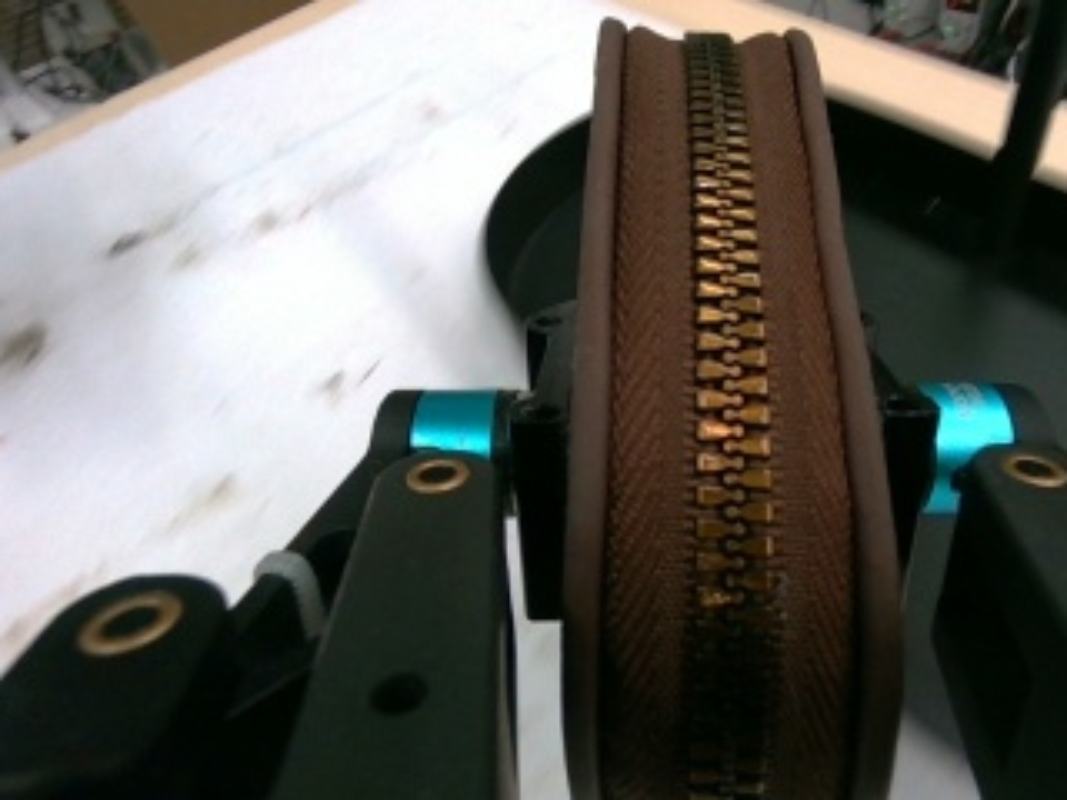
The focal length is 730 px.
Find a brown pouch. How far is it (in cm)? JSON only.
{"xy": [731, 575], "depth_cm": 7.2}
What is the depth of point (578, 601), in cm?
7.3
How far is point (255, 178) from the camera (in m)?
0.36
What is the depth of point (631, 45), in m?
0.11
